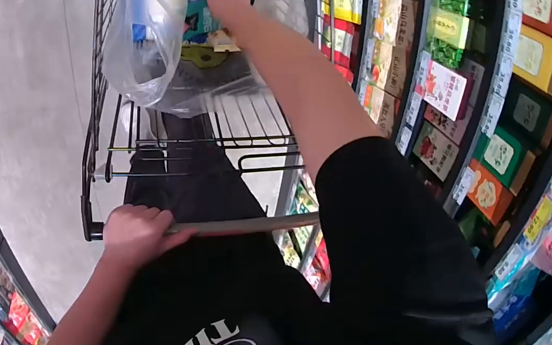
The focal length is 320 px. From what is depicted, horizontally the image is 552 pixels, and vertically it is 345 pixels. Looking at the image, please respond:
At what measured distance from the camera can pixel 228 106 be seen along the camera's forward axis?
1.882 ft

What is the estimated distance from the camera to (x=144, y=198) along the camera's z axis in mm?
876

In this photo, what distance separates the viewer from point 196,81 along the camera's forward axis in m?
0.656

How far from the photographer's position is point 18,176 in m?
1.165

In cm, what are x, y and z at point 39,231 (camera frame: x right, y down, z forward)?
(-124.7, 38.7, 139.5)

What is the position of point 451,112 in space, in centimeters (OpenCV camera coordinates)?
(44.4, -11.9, 70.2)

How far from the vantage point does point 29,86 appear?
3.103ft

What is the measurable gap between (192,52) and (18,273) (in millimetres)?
1858

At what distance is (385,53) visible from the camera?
0.922m

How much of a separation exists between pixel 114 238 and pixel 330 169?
0.327 metres

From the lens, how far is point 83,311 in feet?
1.184

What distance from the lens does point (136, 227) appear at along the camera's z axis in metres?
0.431

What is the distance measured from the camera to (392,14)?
2.742 feet

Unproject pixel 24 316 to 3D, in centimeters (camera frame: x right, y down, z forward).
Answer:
(-148.9, 104.5, 147.0)
